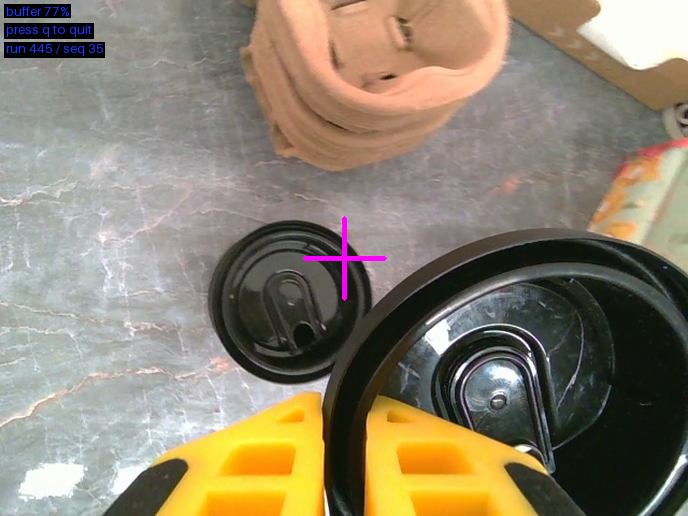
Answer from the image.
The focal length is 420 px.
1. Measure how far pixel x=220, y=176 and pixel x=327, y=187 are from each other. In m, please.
0.074 metres
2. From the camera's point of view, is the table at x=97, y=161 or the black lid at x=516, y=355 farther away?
the table
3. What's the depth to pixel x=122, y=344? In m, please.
0.256 metres
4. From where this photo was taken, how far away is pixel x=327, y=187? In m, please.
0.302 metres
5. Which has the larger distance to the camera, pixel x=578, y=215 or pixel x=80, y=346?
pixel x=578, y=215
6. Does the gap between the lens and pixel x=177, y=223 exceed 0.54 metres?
no
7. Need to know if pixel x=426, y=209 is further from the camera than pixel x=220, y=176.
yes
